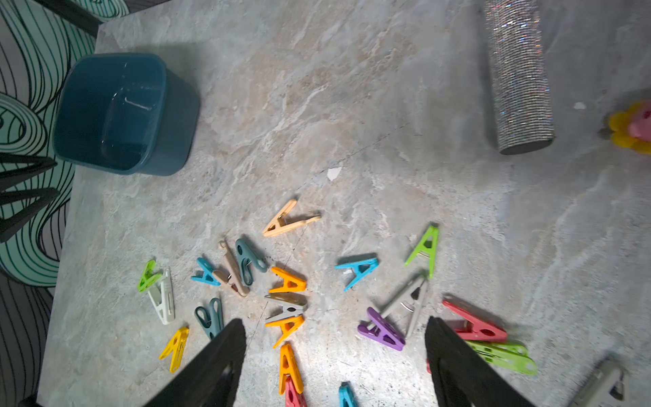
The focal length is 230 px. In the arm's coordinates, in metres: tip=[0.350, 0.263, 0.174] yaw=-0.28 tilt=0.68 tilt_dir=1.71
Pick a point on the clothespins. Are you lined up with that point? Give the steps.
Clothespins: pixel (287, 282)
Where the gripper would land if lowered straight down: (377, 274)
Gap right in the image ≈ -0.108 m
Gap up in the image ≈ -0.013 m
Image right, in the arm's axes = (cos(yaw), sin(yaw)) = (cos(-0.28), sin(-0.28)) = (0.961, -0.276)
Image up, in the arm's axes = (-sin(yaw), cos(yaw)) = (0.276, 0.961)
Move = gap right × image right + gap up × image up = -0.108 × (0.961, -0.276) + (-0.013) × (0.276, 0.961) = (-0.107, 0.017) m
Target = tip + move = (0.350, 0.263) + (-0.107, 0.017) = (0.243, 0.280) m
Length of the move = √((-0.107)² + 0.017²) = 0.108 m
Lined up (within 0.02 m)? 0.108 ≥ 0.02, so no
